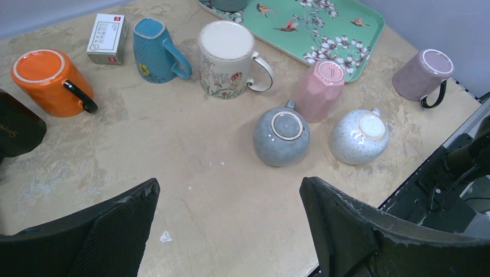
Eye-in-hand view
(1) Distance from the end of the fingers to the yellow flower, please.
Solution: Approx. 16.2 inches
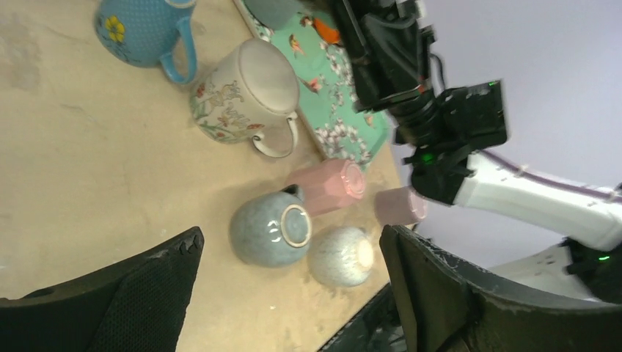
(2) Distance from the end of the fingers to the blue dotted mug near column 141, row 26, please.
Solution: Approx. 12.2 inches
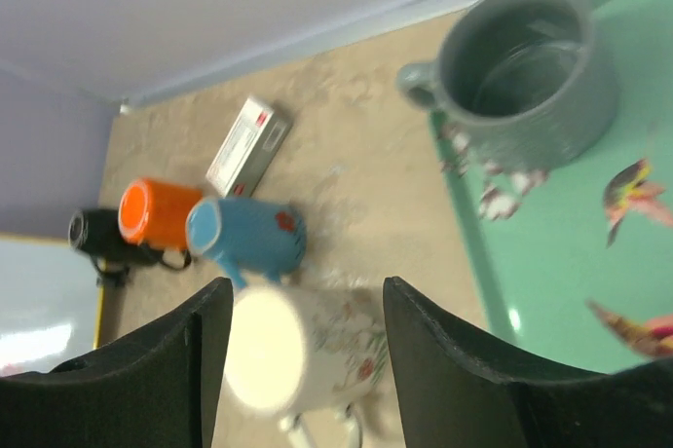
(3) Distance from the end of the fingers to the green flowered tray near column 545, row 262, please.
Solution: Approx. 8.8 inches
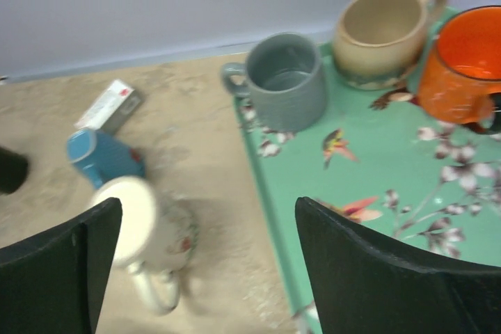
(4) Distance from the end of the fingers to the orange mug near column 458, row 93, please.
Solution: Approx. 11.8 inches
